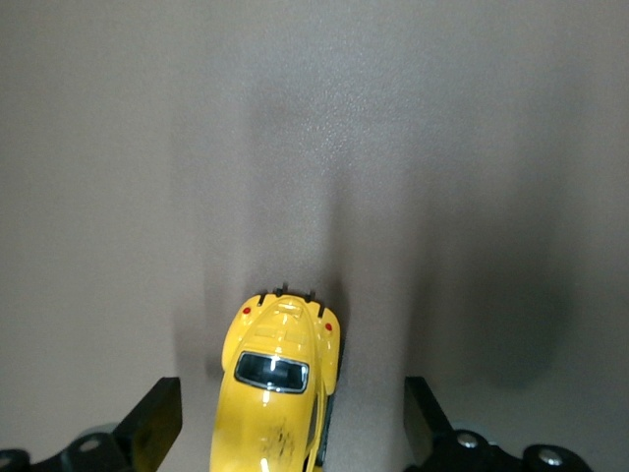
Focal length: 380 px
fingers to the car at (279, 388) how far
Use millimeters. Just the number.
32
